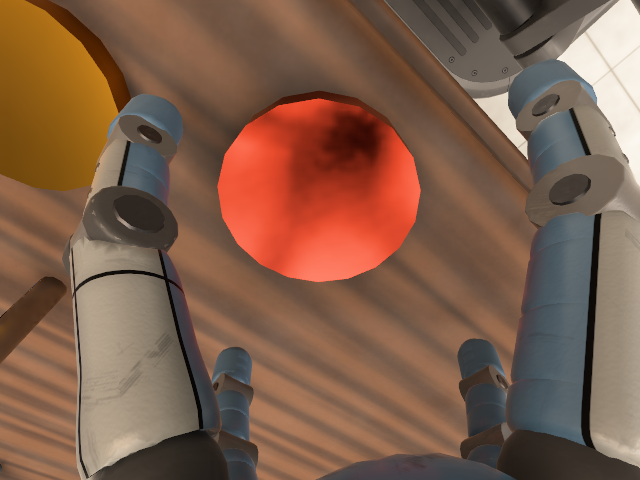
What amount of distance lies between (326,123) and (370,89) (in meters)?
0.020

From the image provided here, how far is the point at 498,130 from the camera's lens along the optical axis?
0.171 m

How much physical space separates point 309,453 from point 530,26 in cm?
42.0

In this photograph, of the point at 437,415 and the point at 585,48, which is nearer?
the point at 437,415

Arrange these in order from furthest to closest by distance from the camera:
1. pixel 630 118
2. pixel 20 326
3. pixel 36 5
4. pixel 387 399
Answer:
pixel 630 118 → pixel 387 399 → pixel 20 326 → pixel 36 5

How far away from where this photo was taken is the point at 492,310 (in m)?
0.165

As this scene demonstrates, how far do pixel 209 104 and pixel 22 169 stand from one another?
0.226 feet

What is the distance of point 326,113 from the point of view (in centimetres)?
10.7

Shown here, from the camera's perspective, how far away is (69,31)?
9.9 centimetres

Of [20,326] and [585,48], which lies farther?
[585,48]

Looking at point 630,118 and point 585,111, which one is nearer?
point 585,111

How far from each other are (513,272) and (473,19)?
0.499 metres

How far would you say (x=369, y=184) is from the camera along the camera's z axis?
11.9 centimetres

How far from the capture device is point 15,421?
231mm

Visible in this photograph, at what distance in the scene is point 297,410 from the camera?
8.43 inches

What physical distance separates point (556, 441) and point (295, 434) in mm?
219

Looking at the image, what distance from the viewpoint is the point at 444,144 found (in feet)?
0.406

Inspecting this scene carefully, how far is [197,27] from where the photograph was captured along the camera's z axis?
106mm

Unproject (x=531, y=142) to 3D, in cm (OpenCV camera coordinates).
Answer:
(4.4, -2.0, 7.4)

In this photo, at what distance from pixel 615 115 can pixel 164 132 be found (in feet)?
3.386

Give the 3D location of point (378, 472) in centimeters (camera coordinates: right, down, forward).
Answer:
(0.5, 2.1, 3.2)

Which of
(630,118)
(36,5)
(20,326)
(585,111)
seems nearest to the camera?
(585,111)

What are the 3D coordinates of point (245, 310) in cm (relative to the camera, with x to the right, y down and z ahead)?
(-3.6, 3.4, 17.0)
